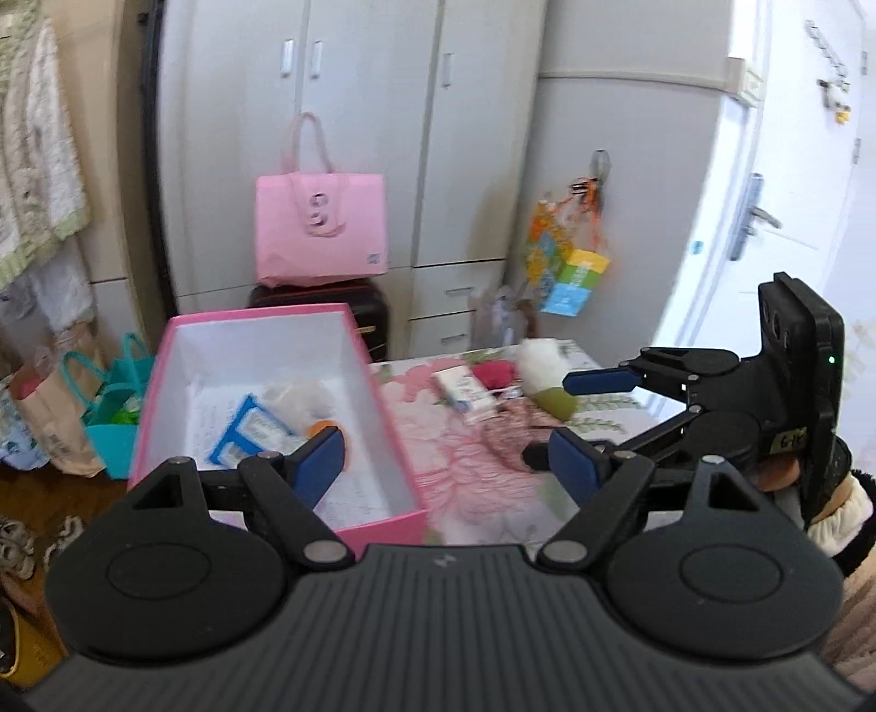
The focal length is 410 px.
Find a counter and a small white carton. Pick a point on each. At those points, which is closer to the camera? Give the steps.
Counter: pixel (466, 493), depth ≈ 38.8 cm
Small white carton: pixel (466, 390), depth ≈ 49.7 cm
Comparison: 38.8 < 49.7
Answer: counter
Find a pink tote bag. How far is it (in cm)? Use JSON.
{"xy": [321, 230], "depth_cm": 91.5}
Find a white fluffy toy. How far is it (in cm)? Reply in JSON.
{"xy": [540, 359], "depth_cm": 49.4}
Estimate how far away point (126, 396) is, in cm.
82.3
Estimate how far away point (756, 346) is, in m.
1.031
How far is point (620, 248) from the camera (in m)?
0.906
